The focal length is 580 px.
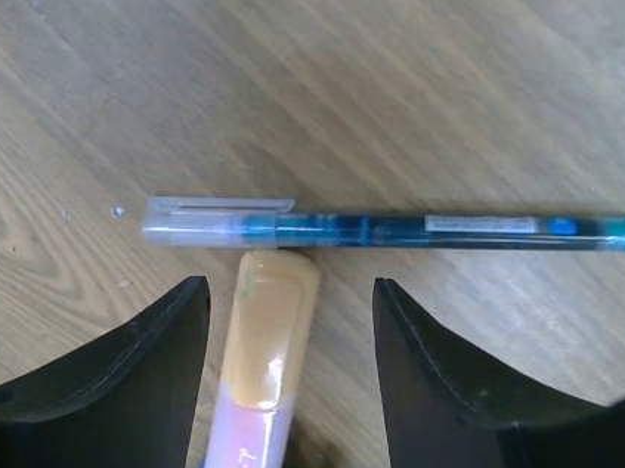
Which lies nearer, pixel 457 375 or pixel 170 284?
pixel 457 375

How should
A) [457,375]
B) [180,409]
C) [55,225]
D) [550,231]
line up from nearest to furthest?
[457,375] → [180,409] → [550,231] → [55,225]

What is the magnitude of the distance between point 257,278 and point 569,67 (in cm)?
10.2

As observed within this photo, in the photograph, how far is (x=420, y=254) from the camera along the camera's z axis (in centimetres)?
17.4

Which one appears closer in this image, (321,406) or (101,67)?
(101,67)

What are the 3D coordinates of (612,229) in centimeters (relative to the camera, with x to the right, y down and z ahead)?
(8.2, -0.1, 15.7)

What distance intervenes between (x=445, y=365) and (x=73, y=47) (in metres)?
0.136

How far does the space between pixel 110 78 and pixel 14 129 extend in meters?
0.036

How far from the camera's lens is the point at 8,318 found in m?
0.199

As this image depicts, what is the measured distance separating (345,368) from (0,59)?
14.1 cm

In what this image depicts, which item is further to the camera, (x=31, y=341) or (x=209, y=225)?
(x=31, y=341)

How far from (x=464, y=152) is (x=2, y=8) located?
0.136m

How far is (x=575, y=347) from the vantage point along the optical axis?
0.180 metres

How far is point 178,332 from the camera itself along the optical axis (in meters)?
0.116

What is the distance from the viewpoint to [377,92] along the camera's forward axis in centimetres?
15.8

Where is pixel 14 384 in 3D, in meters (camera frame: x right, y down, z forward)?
(-0.043, 0.021, 0.083)

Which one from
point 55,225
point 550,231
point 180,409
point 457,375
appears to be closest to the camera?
point 457,375

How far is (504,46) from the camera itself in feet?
0.492

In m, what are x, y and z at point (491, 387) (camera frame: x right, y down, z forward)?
(0.024, 0.021, 0.079)

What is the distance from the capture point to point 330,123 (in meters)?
0.162

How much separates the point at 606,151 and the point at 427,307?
0.068 metres

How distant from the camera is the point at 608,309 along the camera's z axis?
0.174m

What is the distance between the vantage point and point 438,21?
0.490 ft
